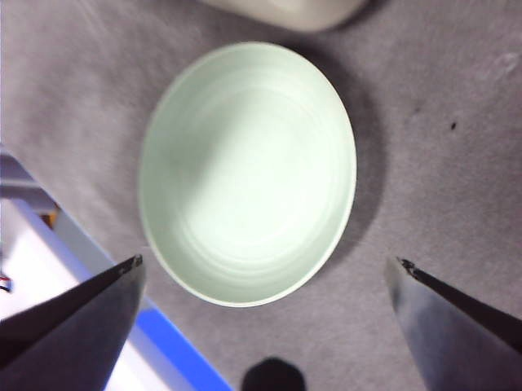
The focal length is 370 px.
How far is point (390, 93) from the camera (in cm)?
24.4
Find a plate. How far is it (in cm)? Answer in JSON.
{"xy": [245, 171], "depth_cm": 29.5}
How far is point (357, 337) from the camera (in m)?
0.249
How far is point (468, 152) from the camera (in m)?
0.219
